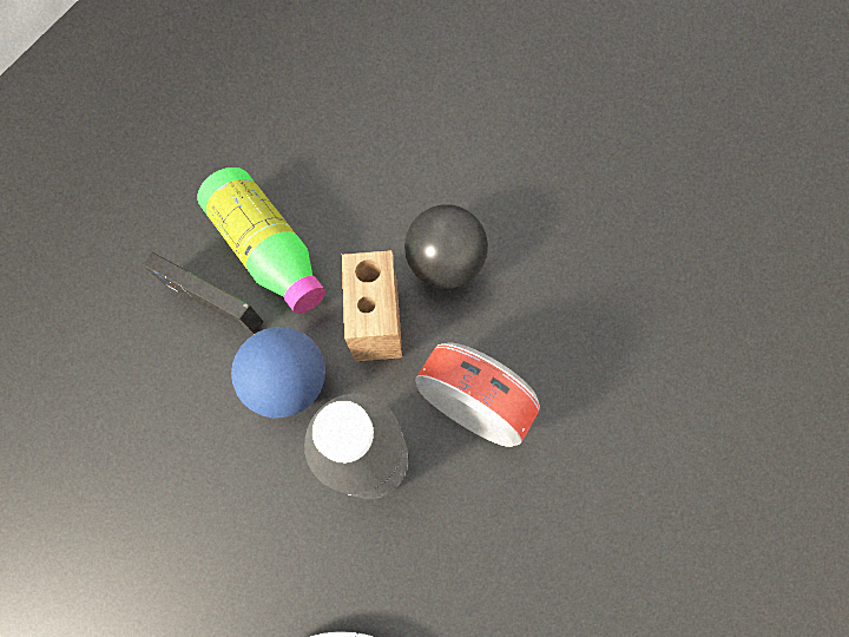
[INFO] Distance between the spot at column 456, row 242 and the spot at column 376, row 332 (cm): 9.0
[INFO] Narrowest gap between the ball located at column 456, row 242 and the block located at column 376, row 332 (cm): 1.1
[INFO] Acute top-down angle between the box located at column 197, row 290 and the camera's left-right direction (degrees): 29
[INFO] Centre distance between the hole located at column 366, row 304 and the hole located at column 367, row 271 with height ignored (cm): 2.7
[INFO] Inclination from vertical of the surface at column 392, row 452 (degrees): 28
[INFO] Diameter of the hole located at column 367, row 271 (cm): 1.9
